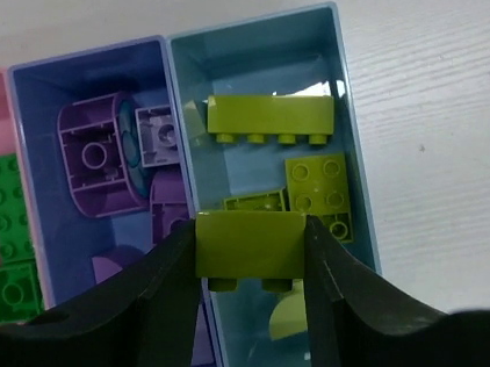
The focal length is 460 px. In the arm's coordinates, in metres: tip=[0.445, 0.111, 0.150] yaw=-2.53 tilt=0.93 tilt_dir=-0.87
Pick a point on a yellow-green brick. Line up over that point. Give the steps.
Yellow-green brick: at (250, 240)
Where the gripper would land: (253, 227)
Offset right in the image ≈ 0.001 m
Offset up in the image ≈ -0.003 m
Image right, in the arm's axes = (cos(yaw), sin(yaw)) = (cos(-2.53), sin(-2.53)) = (-0.819, -0.574)
Image up, in the arm's axes = (-sin(yaw), cos(yaw)) = (0.574, -0.819)
Move = offset right × image right + offset up × image up = 0.001 × (-0.819, -0.574) + (-0.003) × (0.574, -0.819) = (-0.003, 0.002) m
Target = tip + move = (0.445, 0.111) + (-0.003, 0.002) = (0.442, 0.113) m
Distance to move = √((-0.003)² + 0.002²) = 0.004 m
Lined up before the move (within 0.02 m)? 0.004 < 0.02, so yes
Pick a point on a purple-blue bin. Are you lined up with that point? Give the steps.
Purple-blue bin: at (23, 119)
Where the gripper would land: (253, 227)
Offset right in the image ≈ -0.108 m
Offset up in the image ≈ 0.045 m
Image right, in the arm's axes = (cos(yaw), sin(yaw)) = (cos(-2.53), sin(-2.53)) = (-0.819, -0.574)
Image up, in the arm's axes = (-sin(yaw), cos(yaw)) = (0.574, -0.819)
Move = offset right × image right + offset up × image up = -0.108 × (-0.819, -0.574) + 0.045 × (0.574, -0.819) = (0.114, 0.025) m
Target = tip + move = (0.445, 0.111) + (0.114, 0.025) = (0.559, 0.136) m
Distance to move = √(0.114² + 0.025²) = 0.117 m
Lined up (within 0.02 m)? 0.117 ≥ 0.02, so no
